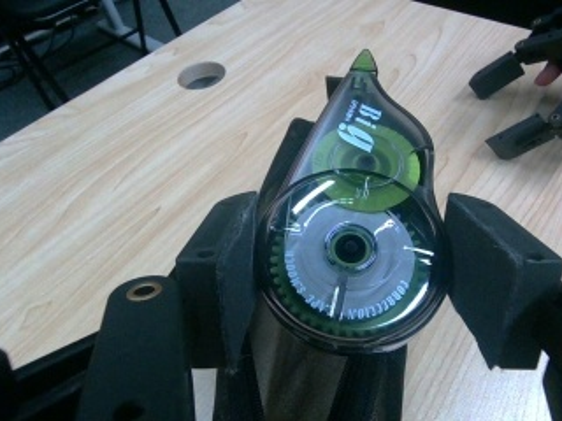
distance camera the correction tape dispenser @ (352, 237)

about 0.09 m

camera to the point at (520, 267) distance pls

about 0.07 m

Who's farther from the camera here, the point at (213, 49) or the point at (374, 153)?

the point at (213, 49)

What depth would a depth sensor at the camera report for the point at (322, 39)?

about 0.42 m

